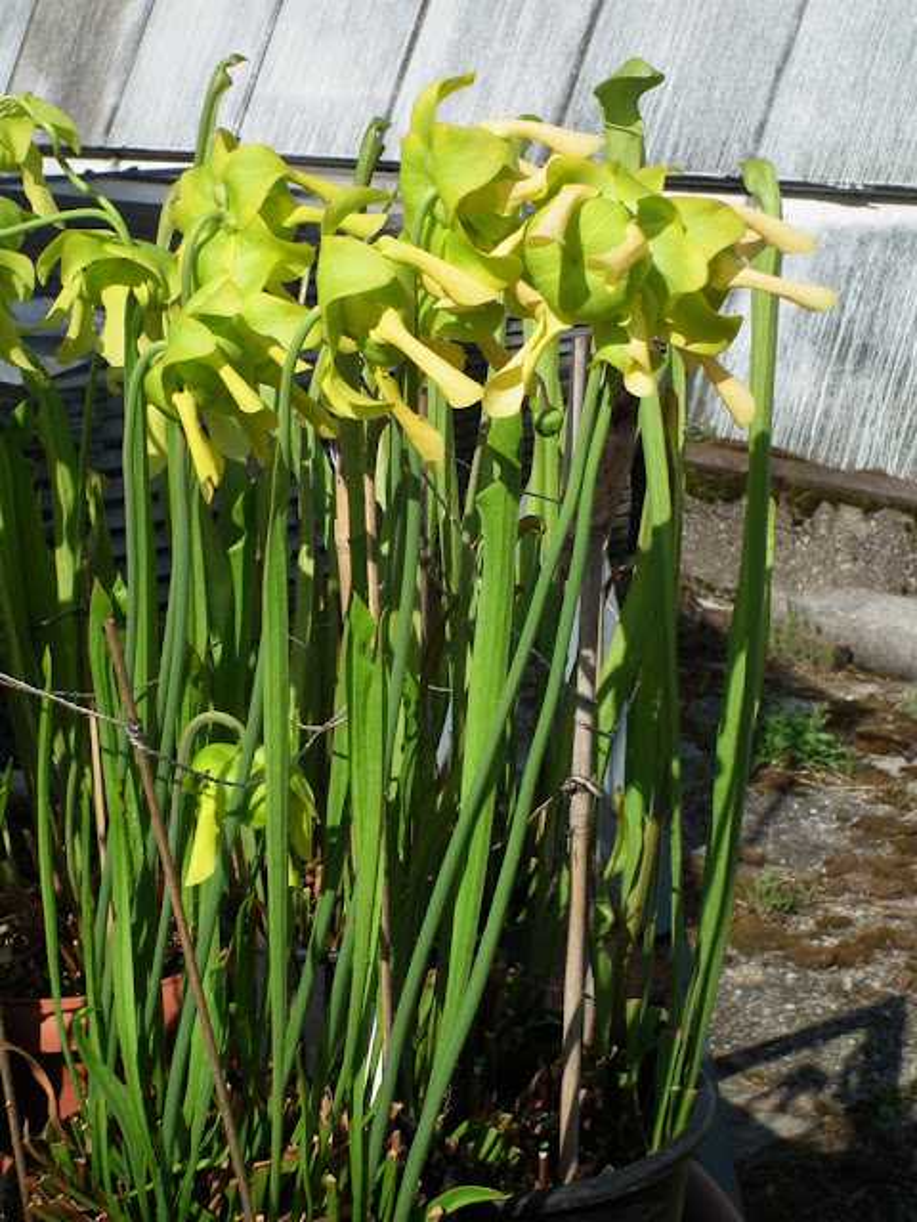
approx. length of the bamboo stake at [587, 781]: 0.50 m
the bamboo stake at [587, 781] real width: 0.01 m
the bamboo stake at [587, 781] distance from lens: 1.30 m
